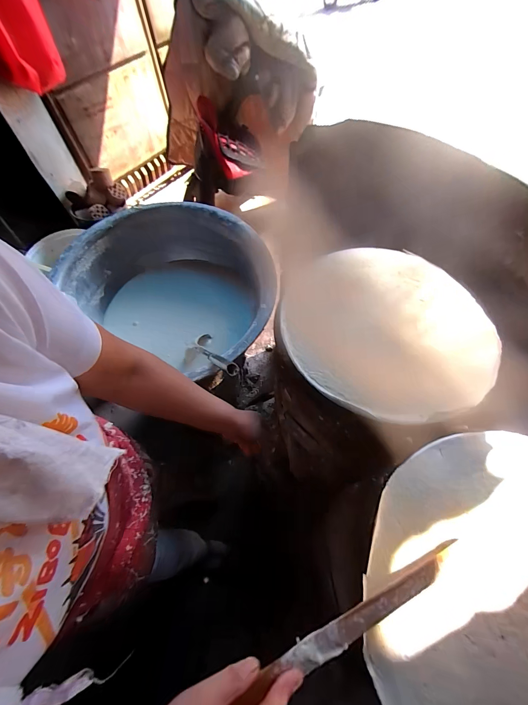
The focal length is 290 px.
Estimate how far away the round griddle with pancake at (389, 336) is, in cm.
52.3
